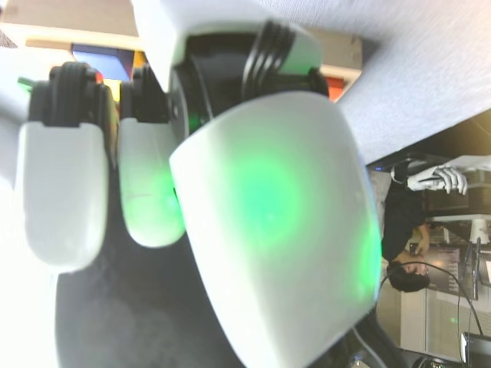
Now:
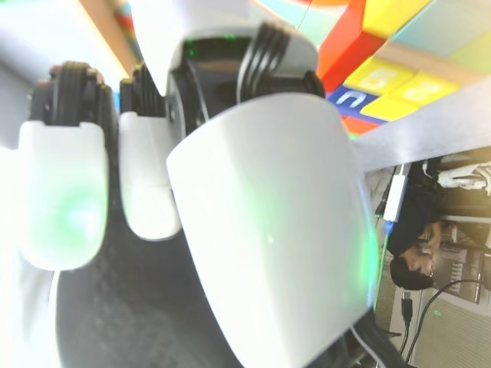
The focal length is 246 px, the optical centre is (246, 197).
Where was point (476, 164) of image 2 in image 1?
[435, 166]
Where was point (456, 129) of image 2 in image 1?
[359, 144]
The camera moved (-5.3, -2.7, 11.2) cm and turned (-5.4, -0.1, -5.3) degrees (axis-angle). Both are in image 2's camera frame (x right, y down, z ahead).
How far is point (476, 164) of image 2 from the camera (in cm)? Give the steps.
Same point in image 1: (435, 166)
Lens distortion: too large to triangulate
Estimated depth ≈ 87.3 cm
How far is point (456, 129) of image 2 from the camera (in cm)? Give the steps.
Same point in image 1: (359, 144)
Lens distortion: too large to triangulate
Estimated depth ≈ 27.1 cm
